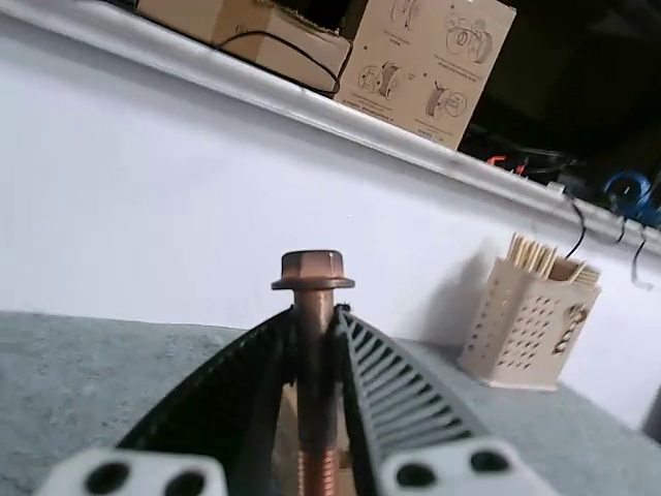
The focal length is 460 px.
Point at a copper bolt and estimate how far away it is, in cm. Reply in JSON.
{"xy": [311, 273], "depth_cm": 11.3}
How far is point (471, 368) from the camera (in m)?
0.61
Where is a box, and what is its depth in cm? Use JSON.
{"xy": [423, 57], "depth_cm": 53.4}
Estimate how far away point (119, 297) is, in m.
0.47
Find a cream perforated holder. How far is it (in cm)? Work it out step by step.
Position in the image: (533, 310)
Endpoints: (498, 387), (556, 258)
Span in pixels = √((556 − 498)² + (387 − 258)²) = 141 px
True span ≈ 18.1 cm
Distance = focal length × true span / span in pixels = 460 × 18.1 / 141 = 59.0 cm
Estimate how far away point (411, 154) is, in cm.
53.2
